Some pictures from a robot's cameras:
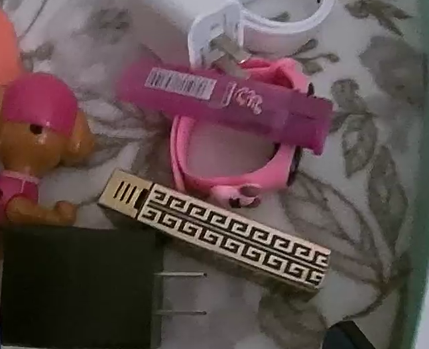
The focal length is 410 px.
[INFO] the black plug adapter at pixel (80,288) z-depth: 11.5 centimeters
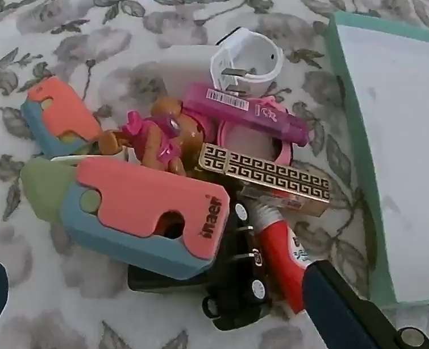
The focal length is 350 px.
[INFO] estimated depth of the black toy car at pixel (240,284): 16.7 centimeters
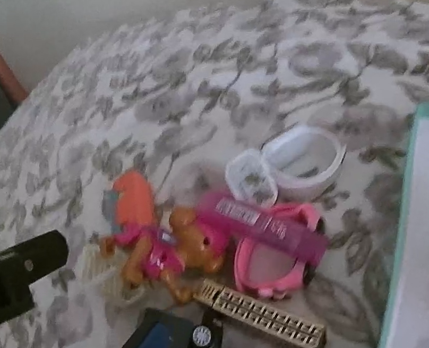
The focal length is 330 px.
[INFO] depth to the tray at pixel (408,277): 15.4 centimeters
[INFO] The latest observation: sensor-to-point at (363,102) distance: 25.5 centimeters
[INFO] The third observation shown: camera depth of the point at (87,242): 28.7 centimeters
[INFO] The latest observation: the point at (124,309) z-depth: 22.5 centimeters
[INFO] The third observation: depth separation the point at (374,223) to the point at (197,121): 13.9 centimeters
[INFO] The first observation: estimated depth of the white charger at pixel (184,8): 13.9 centimeters
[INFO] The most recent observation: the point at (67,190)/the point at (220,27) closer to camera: The point at (67,190)
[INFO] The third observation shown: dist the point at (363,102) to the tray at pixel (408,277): 15.9 centimeters
